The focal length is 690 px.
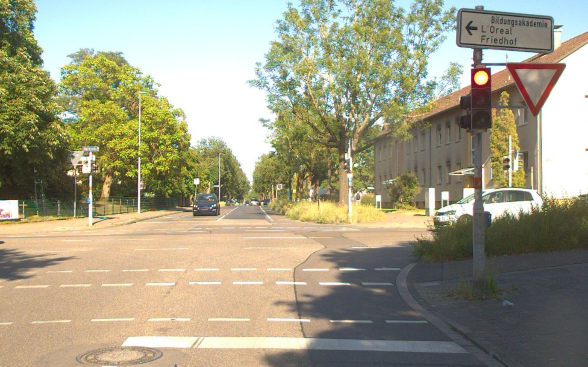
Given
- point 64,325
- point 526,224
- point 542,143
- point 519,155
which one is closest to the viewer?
point 64,325

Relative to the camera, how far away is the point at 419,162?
191 ft

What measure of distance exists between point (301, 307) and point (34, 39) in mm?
37110

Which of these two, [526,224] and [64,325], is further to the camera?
[526,224]

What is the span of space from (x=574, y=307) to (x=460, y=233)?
6.38 meters

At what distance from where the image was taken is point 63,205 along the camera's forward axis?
4120 cm

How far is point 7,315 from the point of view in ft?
28.3

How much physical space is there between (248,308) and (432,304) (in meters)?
2.50

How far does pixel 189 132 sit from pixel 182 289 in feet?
147

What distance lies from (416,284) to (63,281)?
5949 millimetres

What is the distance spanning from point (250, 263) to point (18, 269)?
15.4 feet

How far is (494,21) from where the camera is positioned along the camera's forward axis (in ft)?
32.2

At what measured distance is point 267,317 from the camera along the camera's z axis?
820 centimetres

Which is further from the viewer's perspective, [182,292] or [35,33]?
[35,33]

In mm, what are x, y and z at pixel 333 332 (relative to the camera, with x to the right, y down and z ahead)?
(429, 1524, 7403)

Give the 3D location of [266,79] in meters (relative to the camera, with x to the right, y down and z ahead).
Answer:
(-1.54, -5.58, 38.66)

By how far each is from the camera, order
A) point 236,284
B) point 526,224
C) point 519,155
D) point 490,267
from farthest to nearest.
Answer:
point 519,155, point 526,224, point 490,267, point 236,284

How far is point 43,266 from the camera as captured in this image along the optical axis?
14.3 m

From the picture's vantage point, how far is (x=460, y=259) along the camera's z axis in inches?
550

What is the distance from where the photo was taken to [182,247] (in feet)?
61.4

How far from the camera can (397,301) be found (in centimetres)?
960

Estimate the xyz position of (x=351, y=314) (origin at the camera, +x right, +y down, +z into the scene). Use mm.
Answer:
(709, 1553, 8566)
